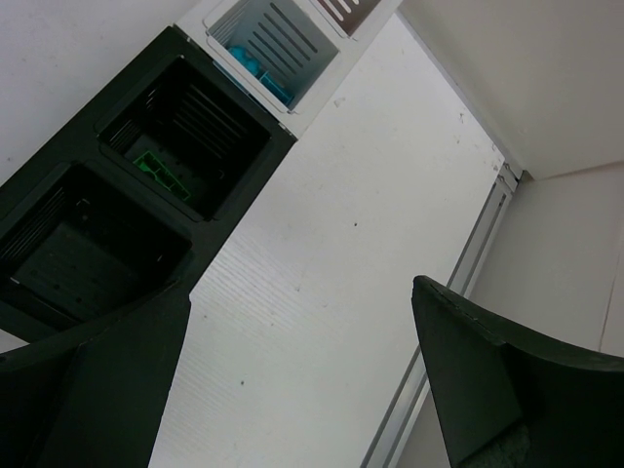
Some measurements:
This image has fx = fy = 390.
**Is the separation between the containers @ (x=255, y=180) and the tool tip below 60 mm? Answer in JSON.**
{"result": false}

